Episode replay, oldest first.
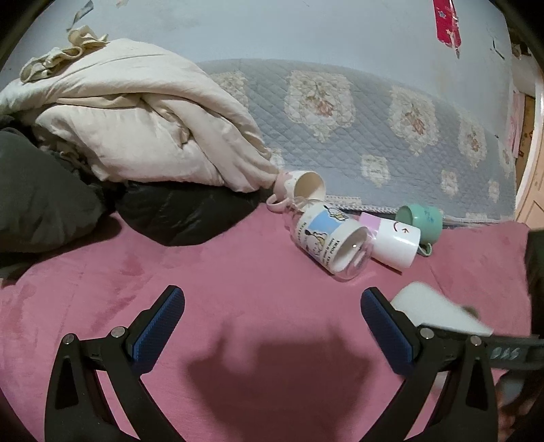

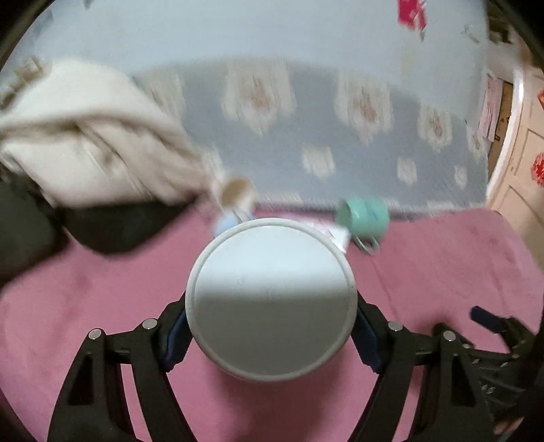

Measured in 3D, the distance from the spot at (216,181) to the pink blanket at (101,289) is 28.7 centimeters.
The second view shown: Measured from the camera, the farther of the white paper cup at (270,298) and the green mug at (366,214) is the green mug.
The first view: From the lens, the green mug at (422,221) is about 34.5 centimeters away.
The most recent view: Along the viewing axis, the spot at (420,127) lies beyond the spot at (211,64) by 6.8 centimeters.
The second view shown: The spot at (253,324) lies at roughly 7.9 centimeters from the camera.
